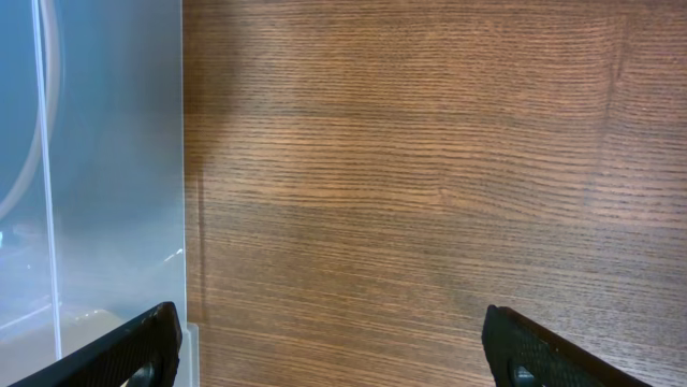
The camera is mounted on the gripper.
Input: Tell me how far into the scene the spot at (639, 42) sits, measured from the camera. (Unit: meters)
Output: 0.164 m
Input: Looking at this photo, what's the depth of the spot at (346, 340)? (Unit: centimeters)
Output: 20.9 cm
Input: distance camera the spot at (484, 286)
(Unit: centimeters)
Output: 19.1 cm
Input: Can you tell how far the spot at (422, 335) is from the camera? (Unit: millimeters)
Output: 201 mm
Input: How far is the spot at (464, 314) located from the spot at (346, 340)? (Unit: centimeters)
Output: 7.1 cm
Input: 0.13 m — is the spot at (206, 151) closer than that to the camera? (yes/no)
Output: No
